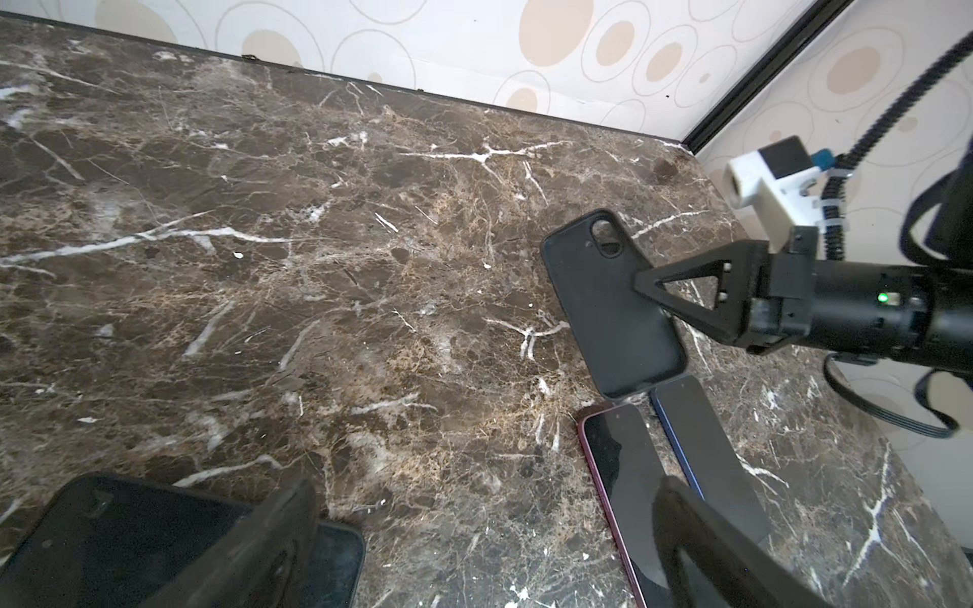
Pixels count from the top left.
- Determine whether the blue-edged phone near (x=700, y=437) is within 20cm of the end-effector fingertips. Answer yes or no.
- no
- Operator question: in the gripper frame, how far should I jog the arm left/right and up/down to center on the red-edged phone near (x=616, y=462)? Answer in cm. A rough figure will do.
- 12cm right, 15cm down
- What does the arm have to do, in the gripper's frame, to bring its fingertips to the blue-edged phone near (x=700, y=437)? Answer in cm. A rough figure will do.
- 22cm right, 17cm down, 18cm forward
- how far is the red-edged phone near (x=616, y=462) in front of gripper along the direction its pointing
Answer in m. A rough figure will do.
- 0.14m
